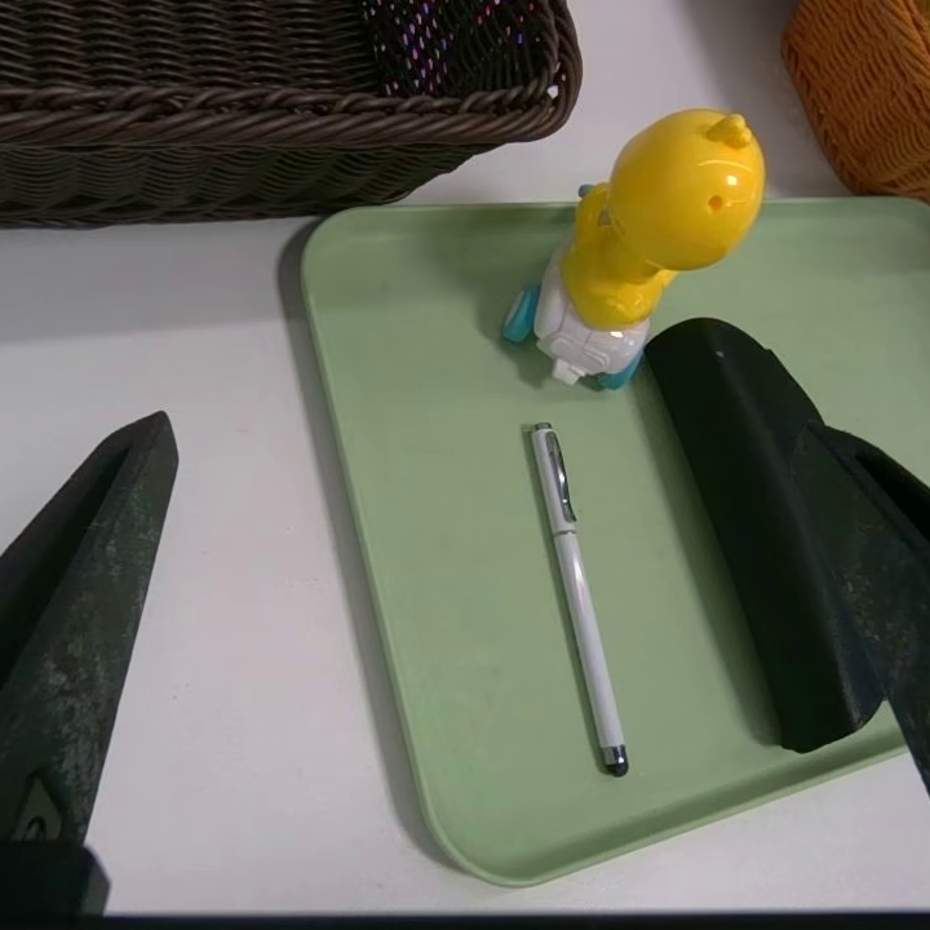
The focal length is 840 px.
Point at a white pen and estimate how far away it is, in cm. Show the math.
Location: (548, 450)
Opposite edges: (541, 423), (618, 775)
Size in the image = sqrt((618 - 541)^2 + (775 - 423)^2) = 360 px
Real size: about 13.8 cm
Depth = focal length * real size / size in the image = 840 * 13.8 / 360 = 32.2 cm
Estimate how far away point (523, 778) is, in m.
0.297
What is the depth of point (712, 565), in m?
0.352
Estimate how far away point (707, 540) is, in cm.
35.6
